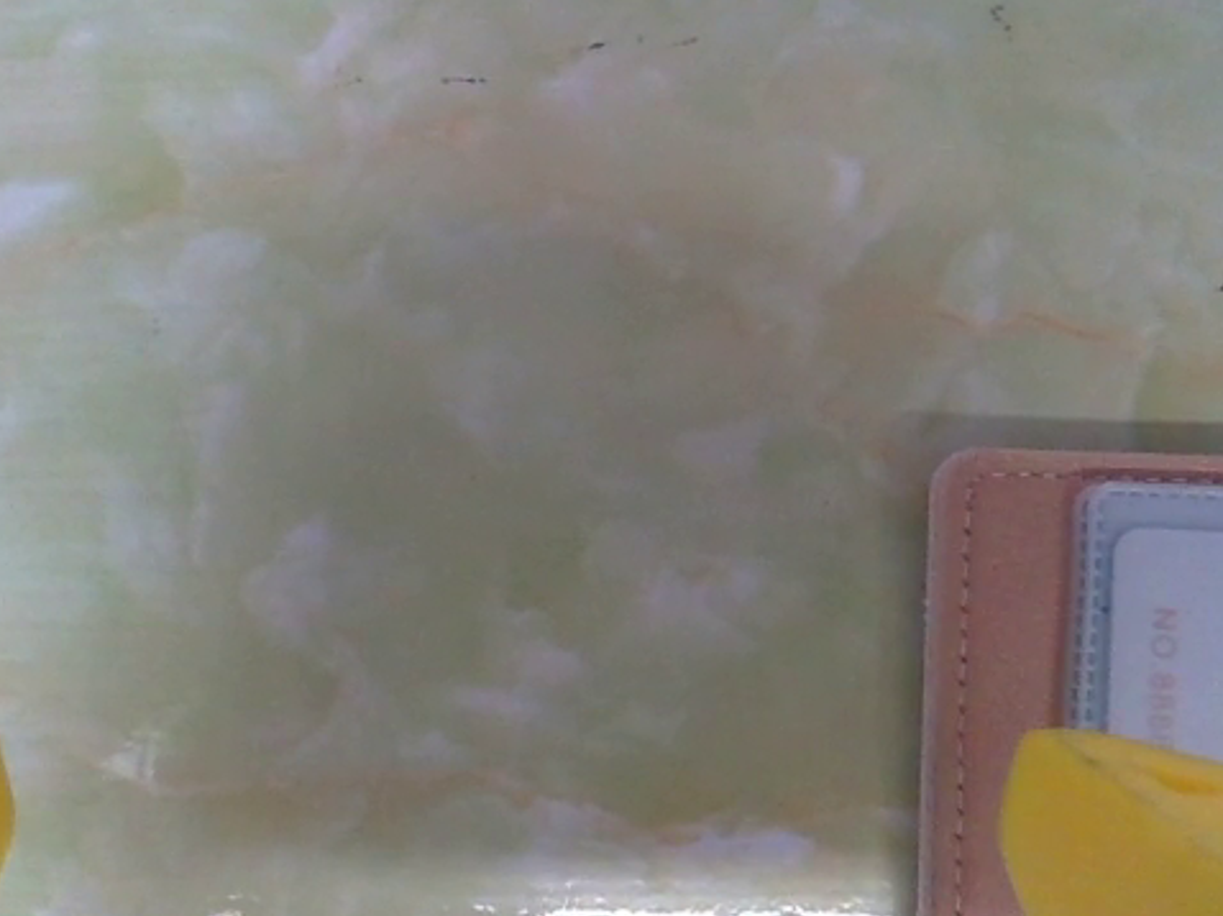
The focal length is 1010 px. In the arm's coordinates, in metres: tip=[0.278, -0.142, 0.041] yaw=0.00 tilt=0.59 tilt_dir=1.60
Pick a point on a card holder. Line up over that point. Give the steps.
Card holder: pixel (1029, 528)
Going straight down, the gripper lands at: (507, 660)
Offset right in the image: about 0.063 m
Offset up in the image: about 0.017 m
Image right, in the arm's axes = (cos(yaw), sin(yaw)) = (cos(0.00), sin(0.00)) = (1.000, 0.000)
Image up, in the arm's axes = (-sin(yaw), cos(yaw)) = (0.000, 1.000)
Move = offset right * image right + offset up * image up = 0.063 * (1.000, 0.000) + 0.017 * (0.000, 1.000) = (0.063, 0.017) m
Target = tip + move = (0.278, -0.142) + (0.063, 0.017) = (0.341, -0.125) m
Distance to move = sqrt(0.063^2 + 0.017^2) = 0.065 m
Lined up before moving (within 0.02 m)? 0.065 >= 0.02, so no
